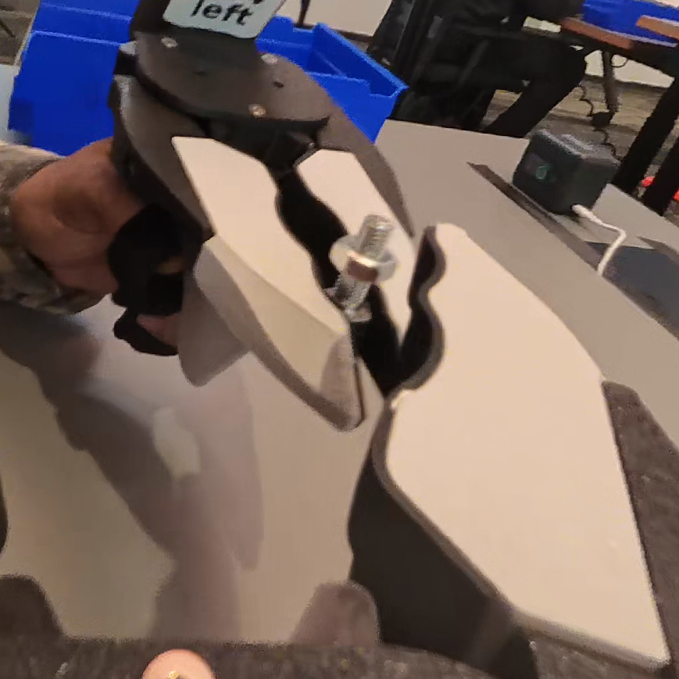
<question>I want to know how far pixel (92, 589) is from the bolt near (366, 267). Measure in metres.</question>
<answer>0.150 m</answer>
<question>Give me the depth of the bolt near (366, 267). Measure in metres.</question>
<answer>0.152 m</answer>
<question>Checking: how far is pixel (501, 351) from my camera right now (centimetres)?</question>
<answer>9.9 cm</answer>
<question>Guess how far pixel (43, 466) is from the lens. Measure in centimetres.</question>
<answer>24.1 cm</answer>
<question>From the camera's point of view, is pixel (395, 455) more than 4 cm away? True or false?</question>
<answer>true</answer>
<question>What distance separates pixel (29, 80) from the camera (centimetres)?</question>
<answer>38.0 cm</answer>
